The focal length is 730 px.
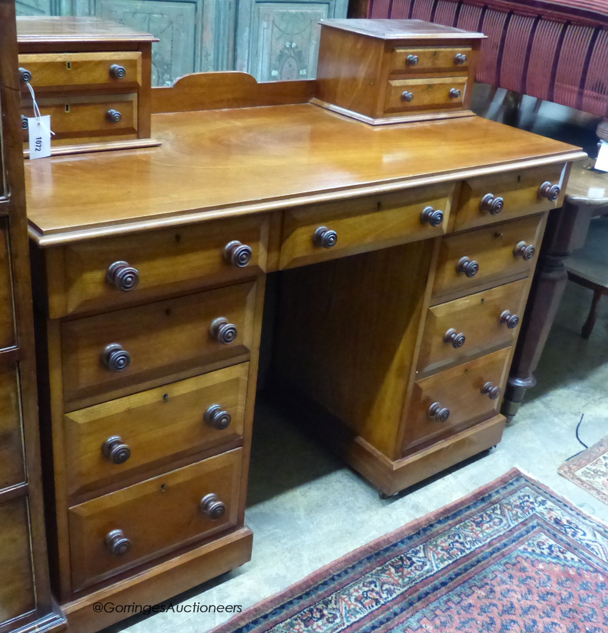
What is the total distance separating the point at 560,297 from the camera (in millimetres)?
2064

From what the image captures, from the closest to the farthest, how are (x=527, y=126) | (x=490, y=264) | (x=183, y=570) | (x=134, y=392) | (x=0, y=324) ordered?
1. (x=0, y=324)
2. (x=134, y=392)
3. (x=183, y=570)
4. (x=490, y=264)
5. (x=527, y=126)

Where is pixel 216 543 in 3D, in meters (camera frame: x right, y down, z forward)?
(-0.18, 0.47, 1.53)

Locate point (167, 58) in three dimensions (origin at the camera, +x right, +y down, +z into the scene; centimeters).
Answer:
(-43, -80, 229)

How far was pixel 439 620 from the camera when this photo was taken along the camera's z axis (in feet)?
5.11

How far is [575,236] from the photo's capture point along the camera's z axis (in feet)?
6.40

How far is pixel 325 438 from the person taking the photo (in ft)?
6.67

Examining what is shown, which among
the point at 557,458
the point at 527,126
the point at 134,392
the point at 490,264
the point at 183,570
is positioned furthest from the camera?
the point at 527,126

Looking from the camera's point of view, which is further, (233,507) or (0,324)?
(233,507)

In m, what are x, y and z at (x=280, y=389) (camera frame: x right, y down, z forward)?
(-0.07, 0.22, 2.18)

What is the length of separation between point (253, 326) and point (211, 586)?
0.61 metres

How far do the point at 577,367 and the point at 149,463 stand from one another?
1.80 meters

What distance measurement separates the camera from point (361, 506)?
1864 mm

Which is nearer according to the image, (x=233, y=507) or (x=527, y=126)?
(x=233, y=507)

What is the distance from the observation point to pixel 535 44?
2.15 metres

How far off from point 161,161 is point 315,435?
3.26ft

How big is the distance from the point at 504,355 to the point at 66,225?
1.30 metres

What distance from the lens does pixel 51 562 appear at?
133cm

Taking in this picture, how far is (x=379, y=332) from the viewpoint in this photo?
5.91 ft

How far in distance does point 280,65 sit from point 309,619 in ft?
5.89

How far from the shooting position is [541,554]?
177 centimetres

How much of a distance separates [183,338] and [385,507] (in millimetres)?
858

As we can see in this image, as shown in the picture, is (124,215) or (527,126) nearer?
(124,215)
